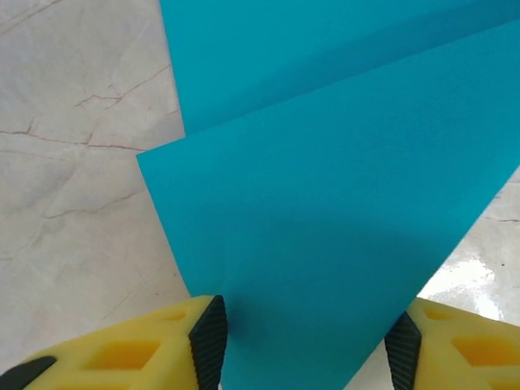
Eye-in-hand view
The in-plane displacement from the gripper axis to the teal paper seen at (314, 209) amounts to 0.2 cm right and 2.6 cm up.
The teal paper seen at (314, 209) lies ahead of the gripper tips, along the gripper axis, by 0.8 cm.
